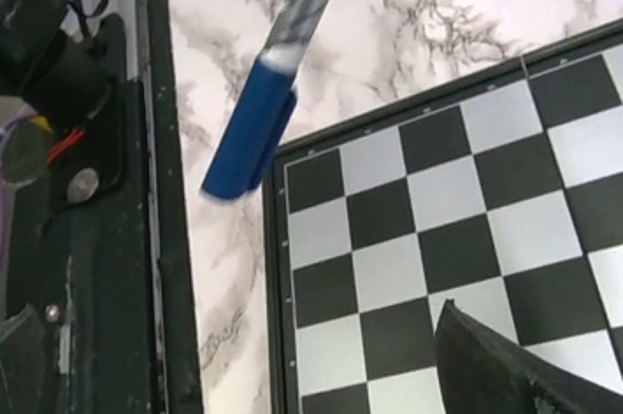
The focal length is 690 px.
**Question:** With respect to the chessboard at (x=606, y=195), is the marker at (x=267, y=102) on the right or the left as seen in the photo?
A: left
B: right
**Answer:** A: left

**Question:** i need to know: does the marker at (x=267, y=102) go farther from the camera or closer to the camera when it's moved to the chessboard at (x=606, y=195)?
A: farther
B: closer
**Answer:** A: farther

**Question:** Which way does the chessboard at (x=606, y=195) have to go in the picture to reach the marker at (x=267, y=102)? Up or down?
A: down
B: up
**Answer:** B: up

